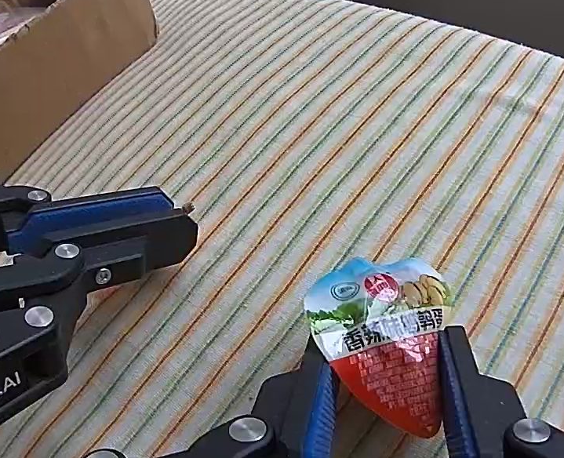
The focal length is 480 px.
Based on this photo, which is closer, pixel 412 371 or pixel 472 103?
pixel 412 371

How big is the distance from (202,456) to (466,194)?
0.120 metres

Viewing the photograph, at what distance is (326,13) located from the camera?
0.789ft

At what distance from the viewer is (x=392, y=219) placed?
0.156m

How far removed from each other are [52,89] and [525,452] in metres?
0.258

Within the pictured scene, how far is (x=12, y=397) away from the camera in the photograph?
0.093 meters

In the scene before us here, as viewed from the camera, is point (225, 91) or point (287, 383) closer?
point (287, 383)

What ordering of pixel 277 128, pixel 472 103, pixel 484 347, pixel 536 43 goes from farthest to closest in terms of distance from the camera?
1. pixel 536 43
2. pixel 277 128
3. pixel 472 103
4. pixel 484 347

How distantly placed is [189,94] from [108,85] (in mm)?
66

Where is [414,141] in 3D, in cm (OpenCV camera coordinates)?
(4.8, -3.3, 17.2)

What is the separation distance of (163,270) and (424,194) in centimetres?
9.5

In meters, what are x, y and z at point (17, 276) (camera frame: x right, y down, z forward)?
(-0.068, 0.012, 0.110)

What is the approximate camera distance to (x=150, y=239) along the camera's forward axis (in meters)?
0.148

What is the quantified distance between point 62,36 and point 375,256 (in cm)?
19.4

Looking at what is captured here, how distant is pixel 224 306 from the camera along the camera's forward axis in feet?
0.511

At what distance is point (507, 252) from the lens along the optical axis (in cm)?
13.7

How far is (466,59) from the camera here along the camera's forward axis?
191 millimetres

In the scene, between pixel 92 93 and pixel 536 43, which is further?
pixel 536 43

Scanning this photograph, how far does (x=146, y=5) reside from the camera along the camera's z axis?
0.255 m

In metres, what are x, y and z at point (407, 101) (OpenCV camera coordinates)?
(0.050, -0.052, 0.186)

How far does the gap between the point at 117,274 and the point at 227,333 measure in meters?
0.039

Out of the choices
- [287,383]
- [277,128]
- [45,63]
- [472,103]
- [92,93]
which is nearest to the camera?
[287,383]

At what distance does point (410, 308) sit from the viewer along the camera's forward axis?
0.112m
